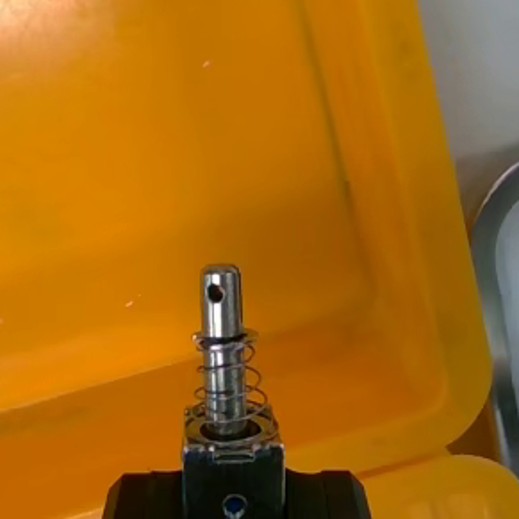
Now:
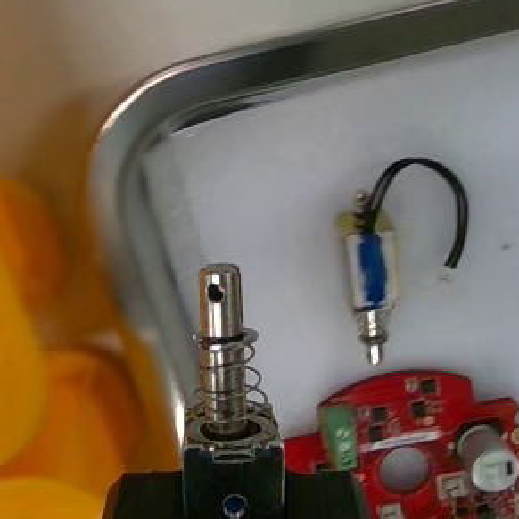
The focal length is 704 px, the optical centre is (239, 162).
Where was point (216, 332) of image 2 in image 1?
moved
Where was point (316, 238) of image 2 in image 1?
out of view
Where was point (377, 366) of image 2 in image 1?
out of view
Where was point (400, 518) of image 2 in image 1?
out of view
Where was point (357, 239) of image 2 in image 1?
out of view
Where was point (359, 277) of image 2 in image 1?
out of view
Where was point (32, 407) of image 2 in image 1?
[478, 400]
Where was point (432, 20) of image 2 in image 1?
out of view
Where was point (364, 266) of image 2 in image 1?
out of view
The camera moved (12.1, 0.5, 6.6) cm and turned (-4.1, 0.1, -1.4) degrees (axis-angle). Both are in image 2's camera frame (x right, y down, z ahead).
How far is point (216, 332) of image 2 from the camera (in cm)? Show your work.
Same point in image 1: it moved, so can't triangulate
Depth: about 9.7 cm
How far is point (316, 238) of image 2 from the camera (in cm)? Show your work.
Same point in image 1: out of view, so can't triangulate
Depth: about 22.2 cm
